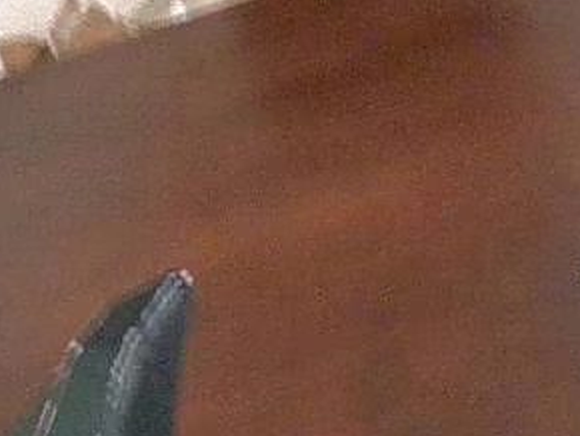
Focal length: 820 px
Distance from camera: which is greater, the spot at pixel (x=467, y=237) or the spot at pixel (x=17, y=303)?
1) the spot at pixel (x=467, y=237)
2) the spot at pixel (x=17, y=303)
2)
If you measured straight from the spot at pixel (x=467, y=237) to the spot at pixel (x=507, y=179) with a ruler, what would you get?
1) 1.6 inches
2) 0.8 inches
3) 0.4 inches
4) 0.2 inches
1)
Which sits closer to the camera, the spot at pixel (x=369, y=405) or the spot at pixel (x=449, y=235), in this frame?
1) the spot at pixel (x=449, y=235)
2) the spot at pixel (x=369, y=405)
2)
Need depth of the spot at pixel (x=507, y=179) from the camera.
1) 59.3 inches
2) 13.1 inches
3) 27.9 inches
4) 6.2 inches
2)
What's the camera depth reading for the spot at pixel (x=325, y=259)?
1) 12.5 inches
2) 22.9 inches
1)
What is the true 3D distance from the spot at pixel (x=385, y=269) to the spot at pixel (x=325, y=259)?
1) 4.6 inches
2) 2.2 inches
3) 9.8 inches
4) 1.0 inches
4)
How much distance separates the camera from the spot at pixel (x=385, y=269)?
1) 3.2 inches
2) 12.0 inches
3) 6.2 inches
4) 1.7 inches
2)
